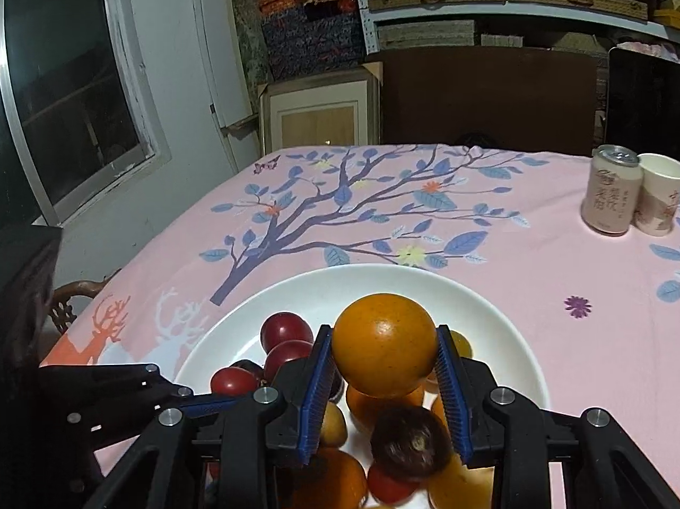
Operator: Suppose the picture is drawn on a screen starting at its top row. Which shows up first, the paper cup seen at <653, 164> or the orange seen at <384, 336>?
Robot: the paper cup
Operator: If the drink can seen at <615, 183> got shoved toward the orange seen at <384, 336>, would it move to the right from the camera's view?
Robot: no
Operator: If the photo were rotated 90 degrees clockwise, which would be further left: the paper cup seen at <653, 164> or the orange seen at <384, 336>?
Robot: the orange
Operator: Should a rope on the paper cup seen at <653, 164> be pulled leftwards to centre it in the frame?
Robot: yes
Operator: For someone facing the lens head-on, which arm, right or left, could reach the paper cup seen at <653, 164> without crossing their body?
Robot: left
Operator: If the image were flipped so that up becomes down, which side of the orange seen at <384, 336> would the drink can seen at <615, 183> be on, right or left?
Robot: right
